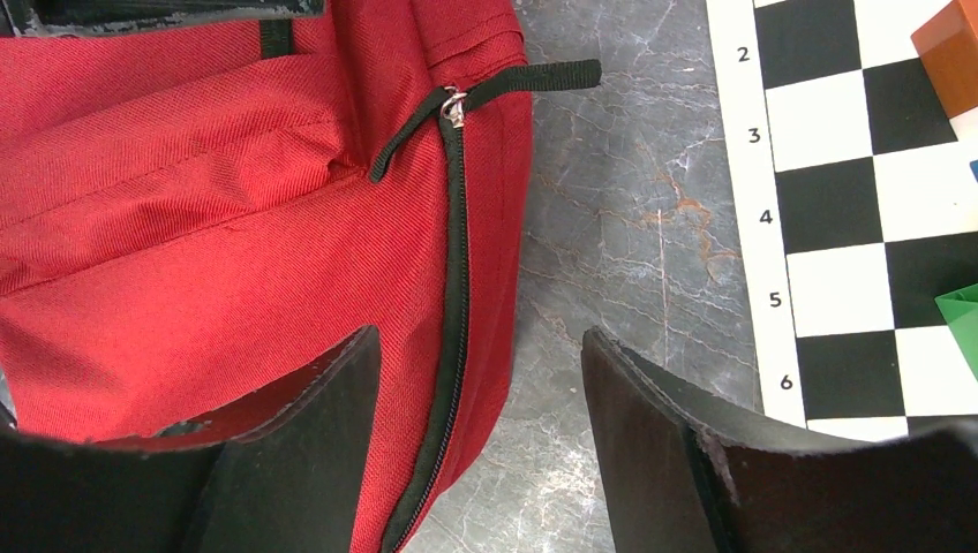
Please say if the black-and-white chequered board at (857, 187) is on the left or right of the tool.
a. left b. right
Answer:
b
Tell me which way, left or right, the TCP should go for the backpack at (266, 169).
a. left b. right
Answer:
a
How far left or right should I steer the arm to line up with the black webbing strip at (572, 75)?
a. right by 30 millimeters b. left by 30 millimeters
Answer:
a
